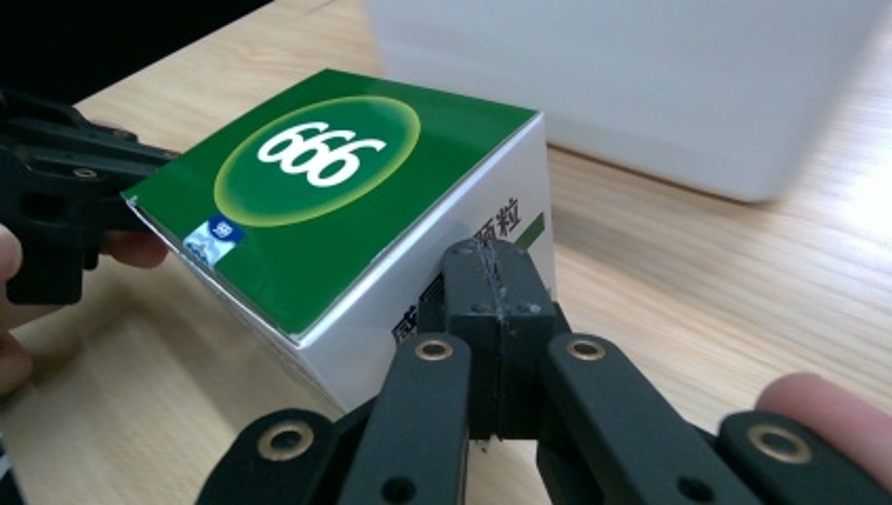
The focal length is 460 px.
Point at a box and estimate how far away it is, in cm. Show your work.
Position in the image: (314, 207)
Edge pixels: (231, 302), (540, 114)
Apparent size = √((540 − 231)² + (302 − 114)²) = 362 px
Real size ≈ 9.1 cm
Distance from the camera = focal length × real size ÷ apparent size = 460 × 9.1 ÷ 362 = 11.6 cm
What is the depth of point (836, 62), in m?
0.126
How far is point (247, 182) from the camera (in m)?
0.109
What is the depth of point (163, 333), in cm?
18.6
